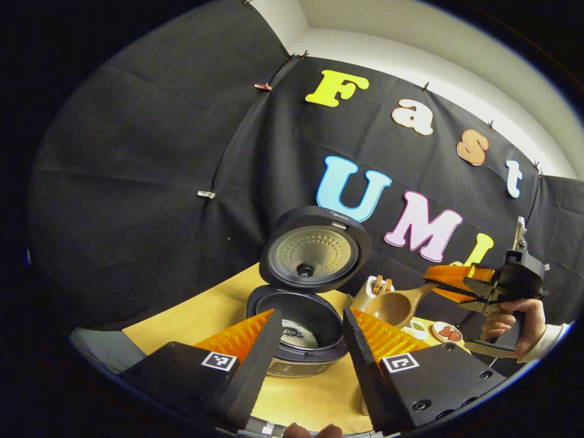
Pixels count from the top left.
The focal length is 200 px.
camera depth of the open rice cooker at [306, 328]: 0.44 metres
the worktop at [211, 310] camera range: 0.46 metres
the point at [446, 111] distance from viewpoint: 0.68 metres
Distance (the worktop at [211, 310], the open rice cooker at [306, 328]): 0.27 metres
